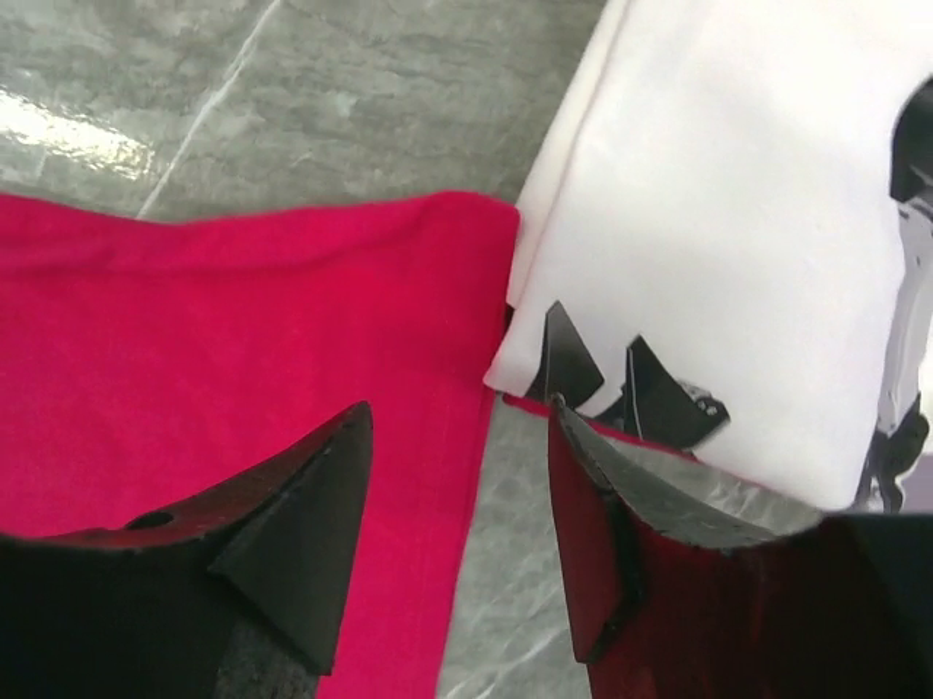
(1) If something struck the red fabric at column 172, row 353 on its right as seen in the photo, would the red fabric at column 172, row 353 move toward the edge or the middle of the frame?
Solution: the edge
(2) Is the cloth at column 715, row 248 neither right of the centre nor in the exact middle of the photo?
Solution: no
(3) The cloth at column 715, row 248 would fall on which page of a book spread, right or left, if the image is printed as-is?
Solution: right
